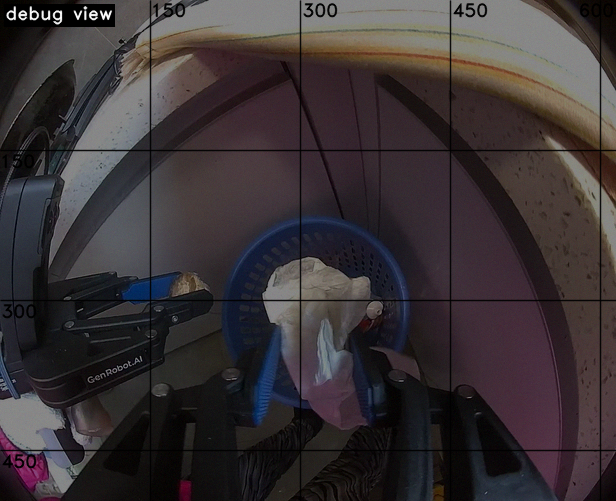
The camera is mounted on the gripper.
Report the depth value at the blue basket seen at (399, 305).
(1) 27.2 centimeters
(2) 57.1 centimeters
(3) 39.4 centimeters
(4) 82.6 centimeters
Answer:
(1)
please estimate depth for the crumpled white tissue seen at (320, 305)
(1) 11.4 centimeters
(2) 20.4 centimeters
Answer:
(1)
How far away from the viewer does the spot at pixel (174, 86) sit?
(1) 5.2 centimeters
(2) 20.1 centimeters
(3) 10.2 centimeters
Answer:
(3)
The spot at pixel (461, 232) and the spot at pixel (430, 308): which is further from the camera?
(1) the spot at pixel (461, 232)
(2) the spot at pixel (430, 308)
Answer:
(2)
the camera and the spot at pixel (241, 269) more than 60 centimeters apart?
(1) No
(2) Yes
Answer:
(1)
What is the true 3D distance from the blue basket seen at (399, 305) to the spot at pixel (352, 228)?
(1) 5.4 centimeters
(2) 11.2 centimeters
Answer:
(2)
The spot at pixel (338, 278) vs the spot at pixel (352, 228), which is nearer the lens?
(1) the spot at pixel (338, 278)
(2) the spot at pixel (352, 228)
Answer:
(1)
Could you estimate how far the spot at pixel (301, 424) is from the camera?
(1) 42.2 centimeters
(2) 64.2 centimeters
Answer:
(2)
